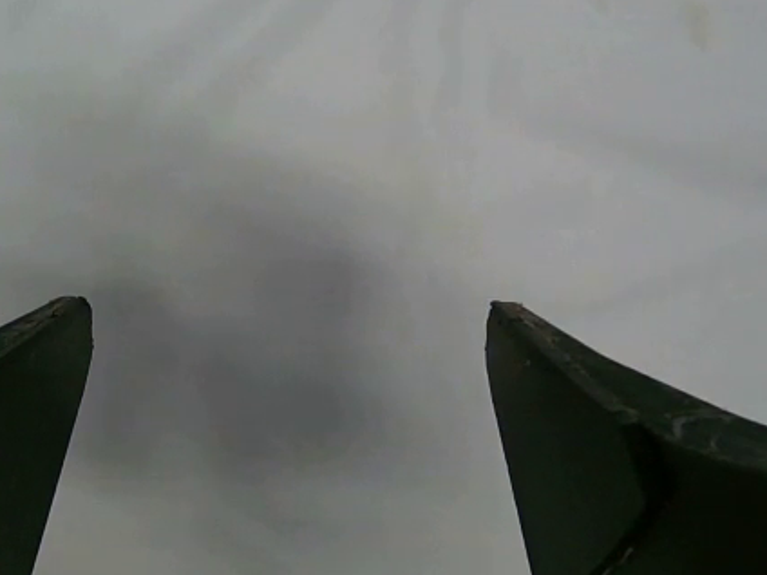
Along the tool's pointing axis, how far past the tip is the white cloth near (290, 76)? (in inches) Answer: I'd say 3.6 inches.
